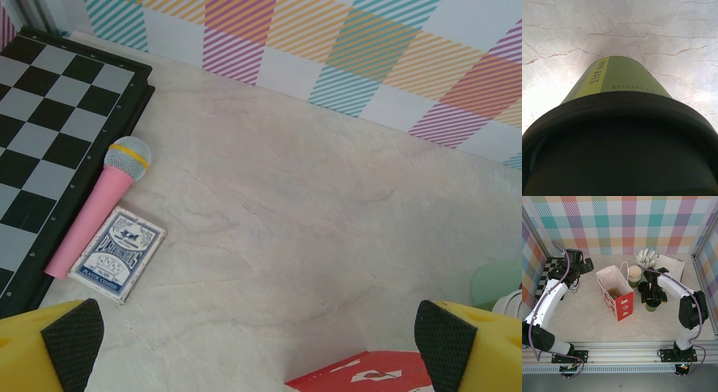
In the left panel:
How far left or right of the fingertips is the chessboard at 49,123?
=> 0.246m left.
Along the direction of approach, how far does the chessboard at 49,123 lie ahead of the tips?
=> 0.310m.
